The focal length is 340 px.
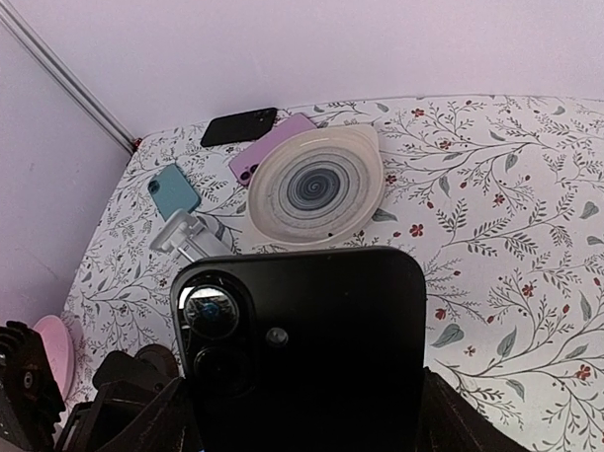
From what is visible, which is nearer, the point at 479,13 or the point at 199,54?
the point at 479,13

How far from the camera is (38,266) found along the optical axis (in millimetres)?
547

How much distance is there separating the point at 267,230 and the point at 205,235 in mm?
107

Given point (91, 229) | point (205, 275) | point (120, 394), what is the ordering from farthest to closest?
point (91, 229) → point (120, 394) → point (205, 275)

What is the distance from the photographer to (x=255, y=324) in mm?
85

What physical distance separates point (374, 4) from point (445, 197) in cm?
26.1

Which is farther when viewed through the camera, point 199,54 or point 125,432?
point 199,54

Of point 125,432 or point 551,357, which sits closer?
point 125,432

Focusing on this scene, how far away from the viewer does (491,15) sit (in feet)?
1.040

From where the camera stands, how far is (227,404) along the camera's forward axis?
0.085 m

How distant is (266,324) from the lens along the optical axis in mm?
85

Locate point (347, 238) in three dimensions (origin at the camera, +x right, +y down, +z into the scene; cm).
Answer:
(5.3, 1.5, 39.3)

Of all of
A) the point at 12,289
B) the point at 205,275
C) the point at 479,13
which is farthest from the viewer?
the point at 12,289

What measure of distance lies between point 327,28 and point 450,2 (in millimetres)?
170

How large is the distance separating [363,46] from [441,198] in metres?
0.238

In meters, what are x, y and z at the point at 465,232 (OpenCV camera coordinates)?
(0.181, 0.007, 0.344)

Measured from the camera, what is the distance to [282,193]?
17.81 inches

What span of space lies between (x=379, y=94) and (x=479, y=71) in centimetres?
16.2

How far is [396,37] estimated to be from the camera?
0.393 meters

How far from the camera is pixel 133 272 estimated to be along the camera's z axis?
50.3cm

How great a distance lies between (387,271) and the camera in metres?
0.085

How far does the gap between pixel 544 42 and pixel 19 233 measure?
938mm

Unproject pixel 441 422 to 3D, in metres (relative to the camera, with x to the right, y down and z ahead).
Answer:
(0.037, 0.053, 0.074)
